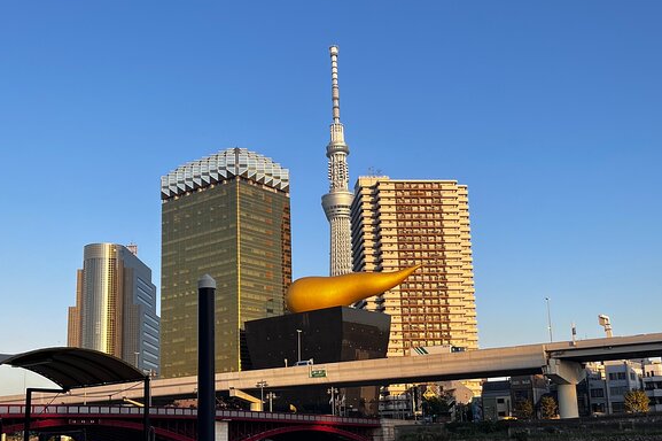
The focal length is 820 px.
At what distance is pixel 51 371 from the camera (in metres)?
35.1

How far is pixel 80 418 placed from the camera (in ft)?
253

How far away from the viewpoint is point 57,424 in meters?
77.2

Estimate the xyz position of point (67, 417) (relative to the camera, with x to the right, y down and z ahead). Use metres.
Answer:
(-24.47, 18.25, 75.40)

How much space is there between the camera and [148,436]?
32711 mm

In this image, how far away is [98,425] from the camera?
79.3 metres

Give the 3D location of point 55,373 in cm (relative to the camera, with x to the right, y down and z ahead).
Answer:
(-1202, 669, 3551)

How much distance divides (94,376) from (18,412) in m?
46.6

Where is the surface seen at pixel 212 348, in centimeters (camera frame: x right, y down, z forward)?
(-425, 460, 2933)

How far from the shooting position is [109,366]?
3294cm

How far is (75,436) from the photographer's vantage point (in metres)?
39.9

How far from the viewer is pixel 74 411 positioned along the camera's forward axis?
77463 mm

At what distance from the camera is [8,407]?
73226mm
